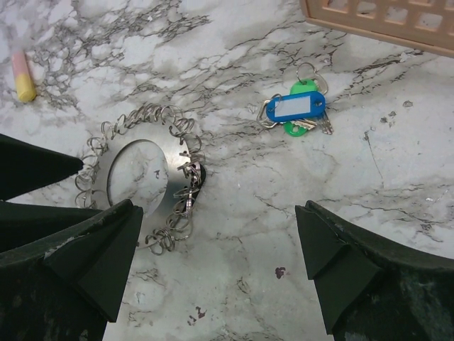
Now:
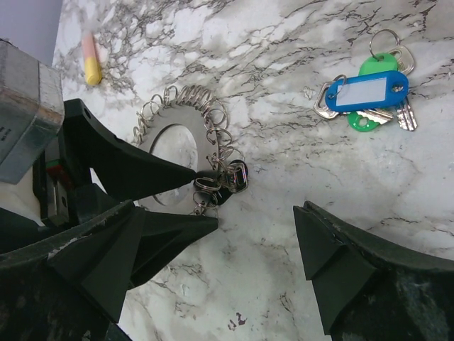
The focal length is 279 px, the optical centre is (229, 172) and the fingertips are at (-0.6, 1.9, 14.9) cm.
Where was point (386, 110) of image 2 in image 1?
[311, 119]
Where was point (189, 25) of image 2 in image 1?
[140, 50]
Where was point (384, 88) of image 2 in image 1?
[309, 103]
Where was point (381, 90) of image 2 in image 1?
[307, 105]
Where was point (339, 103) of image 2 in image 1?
[277, 115]
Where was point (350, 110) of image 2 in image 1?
[286, 120]
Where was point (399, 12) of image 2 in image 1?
[314, 52]
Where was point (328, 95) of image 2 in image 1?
[268, 109]
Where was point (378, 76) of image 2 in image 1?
[304, 95]
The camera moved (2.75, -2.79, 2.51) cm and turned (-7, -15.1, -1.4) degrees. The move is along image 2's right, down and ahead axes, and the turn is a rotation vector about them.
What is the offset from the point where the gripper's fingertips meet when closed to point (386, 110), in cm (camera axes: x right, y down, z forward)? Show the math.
Same point in image 1: (311, 119)
Lens distortion: small
With the camera's turn undone = (311, 119) rotated by (7, 15.1, 1.4) degrees = (407, 76)
Disparity in y = 76 - 110 = -34 px
Pixels from centre = 76 - 172 = -96 px
Depth = (focal length * move down - pixels from centre * move ahead) / disparity = (279 * (-2.79) - (-96) * 2.51) / (-34) = (-778.41 - (-240.96)) / (-34) = -537.45 / (-34) = 15.8 cm
Right of the camera = (x - centre x) * depth / focal length = (386 - 229) * 15.8 / 279 = 8.9 cm
Down from the camera = (y - centre y) * depth / focal length = (110 - 172) * 15.8 / 279 = -3.5 cm
Offset = (right, down, depth) - fingertips = (8.9, -3.5, 15.8) - (-0.6, 1.9, 14.9) = (9.5, -5.4, 0.9) cm
If I closed now, would that point be between the fingertips? no
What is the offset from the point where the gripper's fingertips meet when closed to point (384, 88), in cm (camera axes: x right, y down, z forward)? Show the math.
Same point in image 1: (309, 103)
Lens distortion: small
With the camera's turn undone = (309, 103) rotated by (7, 15.1, 1.4) degrees = (406, 57)
Disparity in y = 57 - 88 = -31 px
Pixels from centre = 57 - 172 = -115 px
Depth = (focal length * move down - pixels from centre * move ahead) / disparity = (279 * (-2.79) - (-115) * 2.51) / (-31) = (-778.41 - (-288.65)) / (-31) = -489.76 / (-31) = 15.8 cm
Right of the camera = (x - centre x) * depth / focal length = (384 - 229) * 15.8 / 279 = 8.8 cm
Down from the camera = (y - centre y) * depth / focal length = (88 - 172) * 15.8 / 279 = -4.8 cm
Offset = (right, down, depth) - fingertips = (8.8, -4.8, 15.8) - (-0.6, 1.9, 14.9) = (9.4, -6.7, 0.9) cm
If I closed now, would that point be between the fingertips? no
